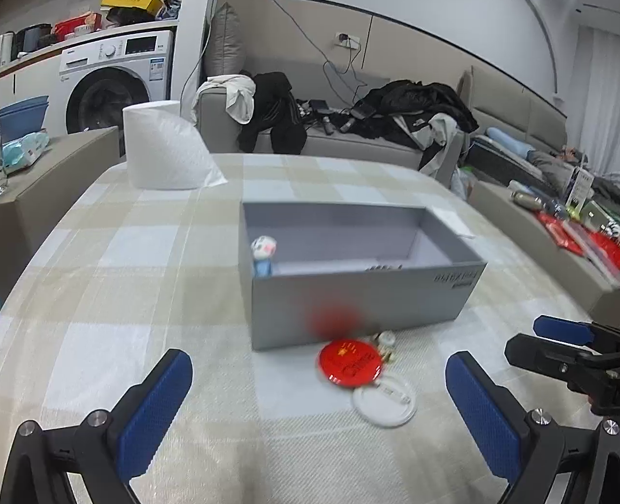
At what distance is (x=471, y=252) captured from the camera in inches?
8.68

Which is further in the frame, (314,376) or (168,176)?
(168,176)

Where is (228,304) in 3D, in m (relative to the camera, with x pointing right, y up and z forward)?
(-0.062, -0.039, 0.219)

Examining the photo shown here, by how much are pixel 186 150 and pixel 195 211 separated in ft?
0.355

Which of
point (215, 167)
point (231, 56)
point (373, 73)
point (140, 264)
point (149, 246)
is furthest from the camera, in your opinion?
point (373, 73)

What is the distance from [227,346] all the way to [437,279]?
0.151 meters

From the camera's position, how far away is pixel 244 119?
3.586ft

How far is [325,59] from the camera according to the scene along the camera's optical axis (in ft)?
5.189

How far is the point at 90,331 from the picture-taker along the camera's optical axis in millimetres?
168

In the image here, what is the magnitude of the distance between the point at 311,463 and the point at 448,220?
405 millimetres

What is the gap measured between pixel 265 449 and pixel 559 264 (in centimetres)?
45.7

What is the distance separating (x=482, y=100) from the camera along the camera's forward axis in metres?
1.839

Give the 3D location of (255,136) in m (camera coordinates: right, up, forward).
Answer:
(-0.224, 0.475, 1.145)

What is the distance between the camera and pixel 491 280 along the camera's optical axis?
0.305 metres

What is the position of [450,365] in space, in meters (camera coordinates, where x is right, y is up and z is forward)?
(0.054, -0.043, 0.099)

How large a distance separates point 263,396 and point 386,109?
5.094 ft

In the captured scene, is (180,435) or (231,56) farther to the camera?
(231,56)

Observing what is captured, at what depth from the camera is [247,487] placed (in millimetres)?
111

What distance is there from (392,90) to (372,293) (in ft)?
5.313

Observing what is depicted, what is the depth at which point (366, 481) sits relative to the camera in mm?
120

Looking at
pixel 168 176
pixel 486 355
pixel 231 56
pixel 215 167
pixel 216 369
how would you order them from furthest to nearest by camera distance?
pixel 231 56 > pixel 215 167 > pixel 168 176 > pixel 486 355 > pixel 216 369

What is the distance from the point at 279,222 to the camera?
0.245 m
